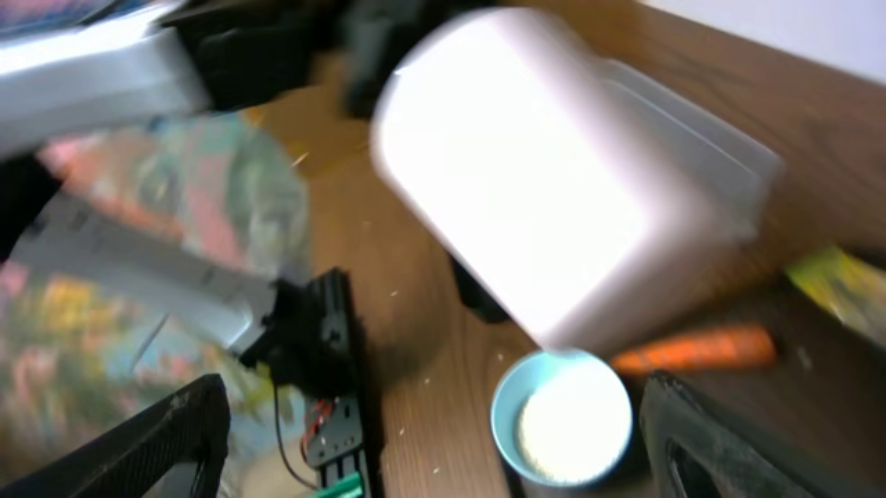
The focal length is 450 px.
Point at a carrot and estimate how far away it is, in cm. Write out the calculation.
Position in the image: (737, 346)
Endpoints: (691, 334), (694, 368)
Apparent size = √((694 - 691)² + (368 - 334)²) = 34 px
Real size ≈ 3.1 cm
Distance = focal length × real size / apparent size = 450 × 3.1 / 34 = 41.0 cm
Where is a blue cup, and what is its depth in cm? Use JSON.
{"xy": [543, 365], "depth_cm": 43.7}
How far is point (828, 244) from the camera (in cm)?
43.9
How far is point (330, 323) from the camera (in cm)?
62.8
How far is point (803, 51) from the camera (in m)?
0.623
